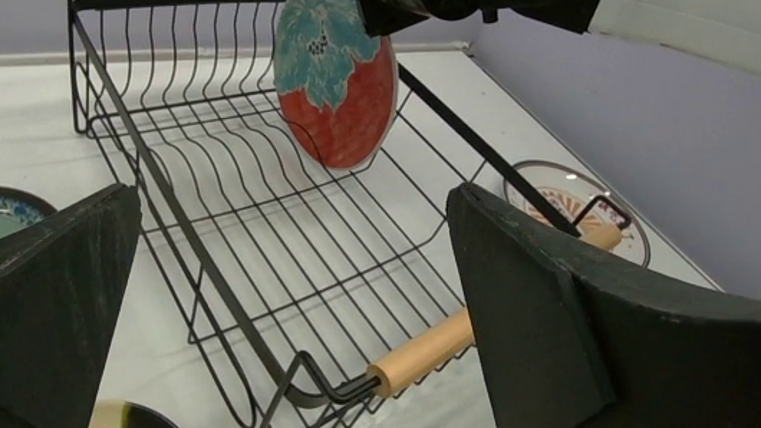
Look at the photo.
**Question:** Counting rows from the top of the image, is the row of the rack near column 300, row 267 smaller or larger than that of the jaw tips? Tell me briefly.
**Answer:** The row number is larger for the rack near column 300, row 267.

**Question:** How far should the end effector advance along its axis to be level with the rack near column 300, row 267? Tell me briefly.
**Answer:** About 16.2 centimetres, forward only.

